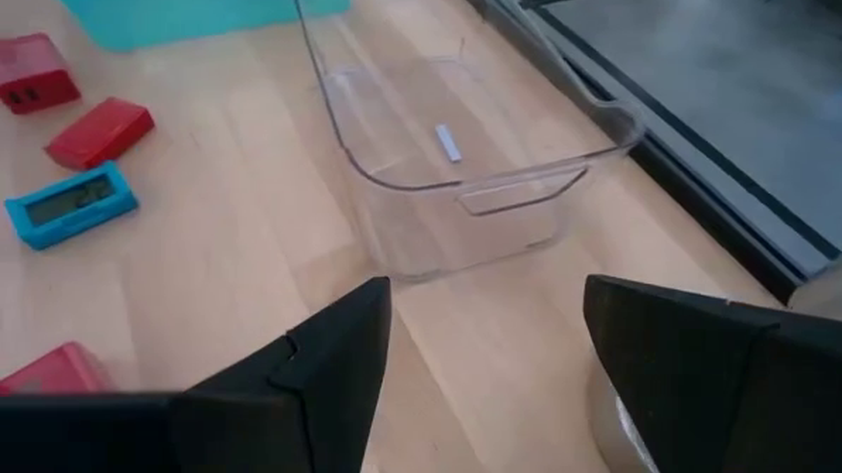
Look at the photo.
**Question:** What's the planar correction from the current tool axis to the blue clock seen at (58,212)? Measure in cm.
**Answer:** The gripper should go 25.8 centimetres to the left and 4.2 centimetres down.

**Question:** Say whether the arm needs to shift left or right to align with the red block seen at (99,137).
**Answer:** The red block seen at (99,137)? left.

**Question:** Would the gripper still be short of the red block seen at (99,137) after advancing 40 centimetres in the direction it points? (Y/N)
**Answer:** N

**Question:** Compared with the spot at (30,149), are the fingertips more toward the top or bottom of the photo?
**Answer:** The fingertips are closer to the bottom edge than the spot at (30,149).

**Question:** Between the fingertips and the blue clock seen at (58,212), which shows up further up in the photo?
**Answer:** The blue clock seen at (58,212) is further up in the photo.

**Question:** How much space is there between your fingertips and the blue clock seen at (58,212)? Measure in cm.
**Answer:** That's about 31.4 centimetres.

